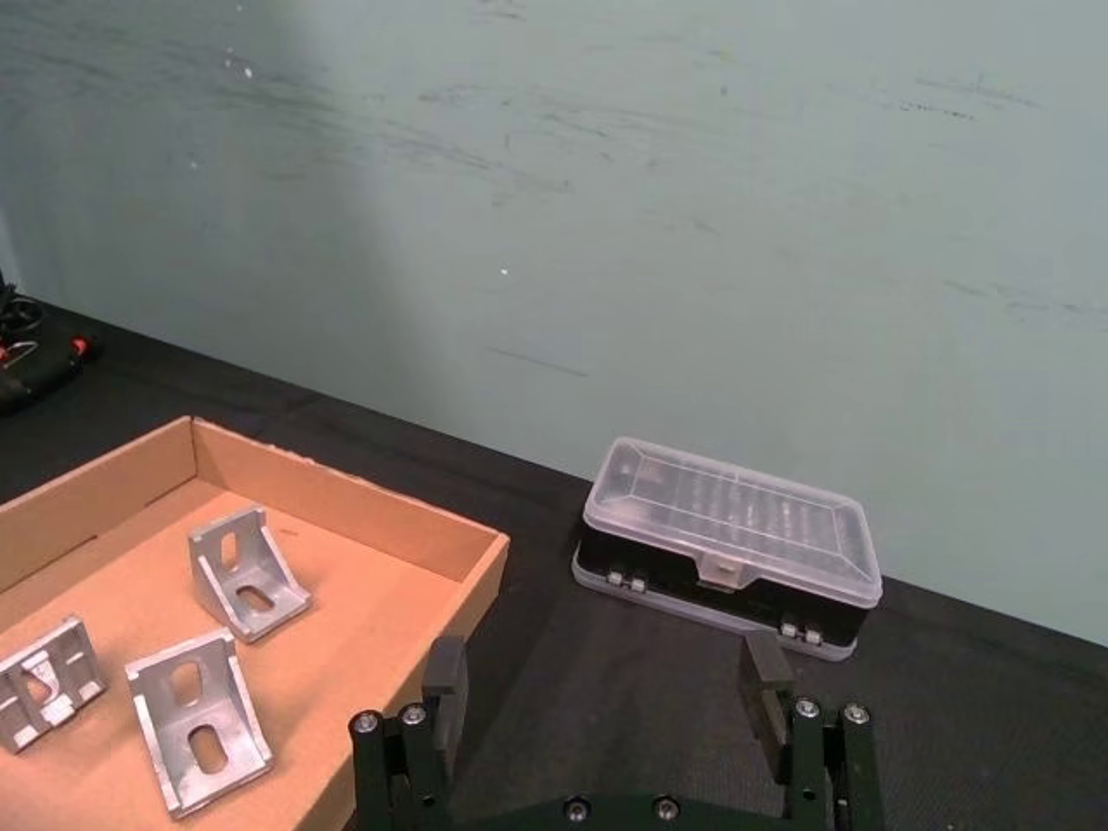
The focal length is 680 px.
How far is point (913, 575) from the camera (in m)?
0.71
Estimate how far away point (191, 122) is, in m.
0.78
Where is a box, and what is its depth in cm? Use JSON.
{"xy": [399, 572], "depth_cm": 36.0}
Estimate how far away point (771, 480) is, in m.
0.41
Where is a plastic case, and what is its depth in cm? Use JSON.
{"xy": [698, 537], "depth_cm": 35.5}
